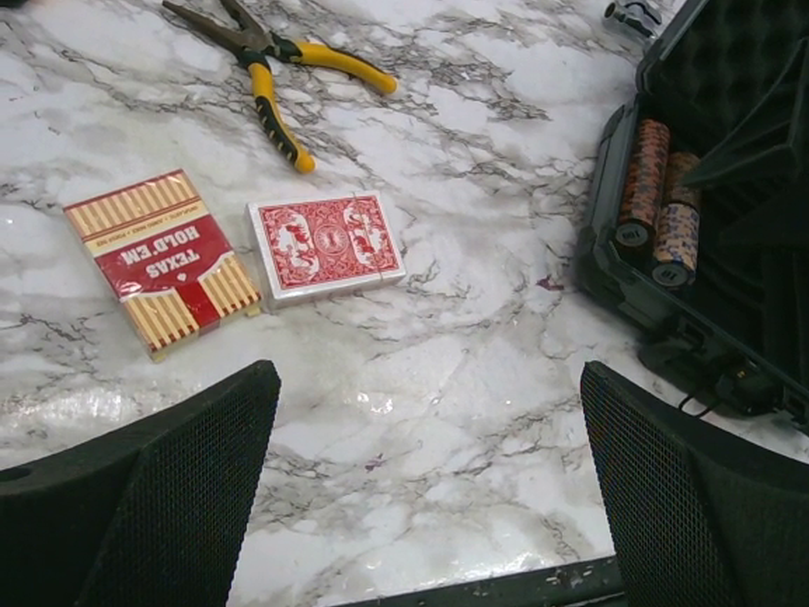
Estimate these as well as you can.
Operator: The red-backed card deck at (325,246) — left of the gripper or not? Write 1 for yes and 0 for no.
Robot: 1
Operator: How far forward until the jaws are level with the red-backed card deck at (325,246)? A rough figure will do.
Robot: 0.17m
